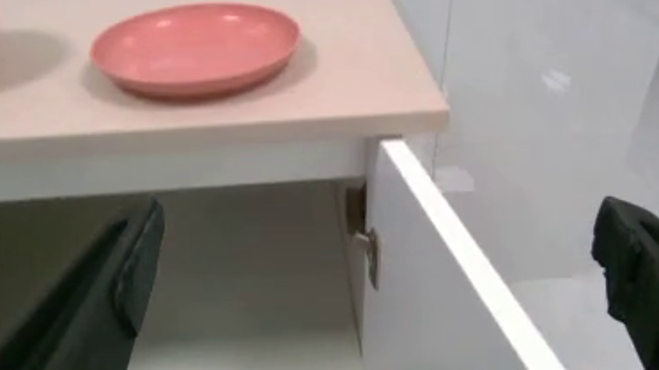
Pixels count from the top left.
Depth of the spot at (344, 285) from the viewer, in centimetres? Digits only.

76.0

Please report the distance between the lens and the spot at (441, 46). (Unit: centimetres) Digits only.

104.9

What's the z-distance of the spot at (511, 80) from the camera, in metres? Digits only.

1.100

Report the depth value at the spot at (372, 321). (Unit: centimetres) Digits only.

53.9

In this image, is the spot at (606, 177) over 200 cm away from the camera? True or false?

False

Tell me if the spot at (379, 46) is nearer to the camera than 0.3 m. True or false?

False

